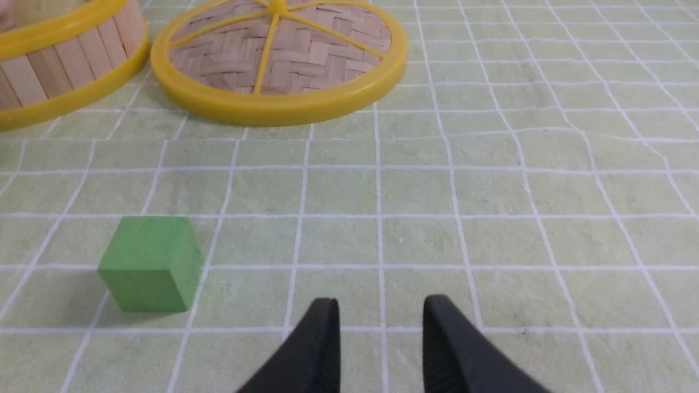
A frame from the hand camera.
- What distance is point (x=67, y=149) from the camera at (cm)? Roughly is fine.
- Roughly 36 centimetres
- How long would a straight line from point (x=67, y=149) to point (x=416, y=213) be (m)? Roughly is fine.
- Roughly 0.25 metres
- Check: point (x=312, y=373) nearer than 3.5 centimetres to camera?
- No
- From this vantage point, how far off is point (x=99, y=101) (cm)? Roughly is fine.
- Roughly 41 centimetres
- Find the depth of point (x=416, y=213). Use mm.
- Roughly 311 millimetres
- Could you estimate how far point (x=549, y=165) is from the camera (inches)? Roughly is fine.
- Roughly 14 inches
